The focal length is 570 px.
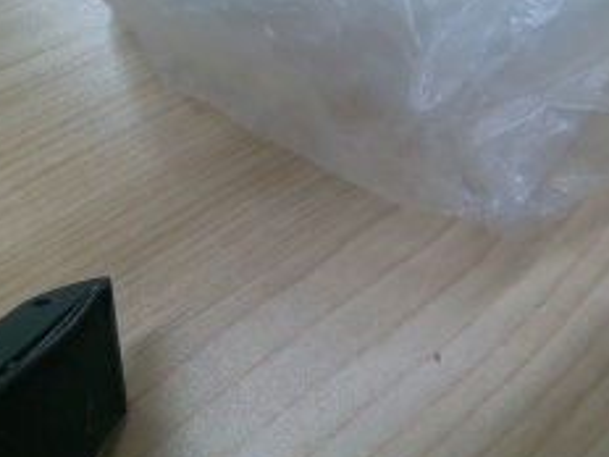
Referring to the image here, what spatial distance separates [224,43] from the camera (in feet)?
0.397

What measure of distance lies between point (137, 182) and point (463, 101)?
0.224 feet

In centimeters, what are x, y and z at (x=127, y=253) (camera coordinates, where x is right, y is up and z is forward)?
(-3.4, -0.5, 11.2)

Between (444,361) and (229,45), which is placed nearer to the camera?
(444,361)

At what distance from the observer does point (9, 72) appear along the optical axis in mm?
138

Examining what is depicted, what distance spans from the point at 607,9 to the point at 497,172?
0.157ft

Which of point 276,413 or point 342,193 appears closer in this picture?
point 276,413

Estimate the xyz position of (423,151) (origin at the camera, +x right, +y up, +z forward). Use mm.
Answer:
(24, 15, 114)

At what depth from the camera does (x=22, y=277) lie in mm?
112

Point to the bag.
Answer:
[473, 66]

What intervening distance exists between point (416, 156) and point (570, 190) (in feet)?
0.103

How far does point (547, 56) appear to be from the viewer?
0.394 feet

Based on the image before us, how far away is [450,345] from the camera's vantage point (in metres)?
0.098

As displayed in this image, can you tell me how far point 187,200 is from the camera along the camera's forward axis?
11.7cm

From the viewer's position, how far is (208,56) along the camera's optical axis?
125 millimetres

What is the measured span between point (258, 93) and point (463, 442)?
3.11 inches

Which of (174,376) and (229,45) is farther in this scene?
(229,45)

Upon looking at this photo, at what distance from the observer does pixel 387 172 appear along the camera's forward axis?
115mm
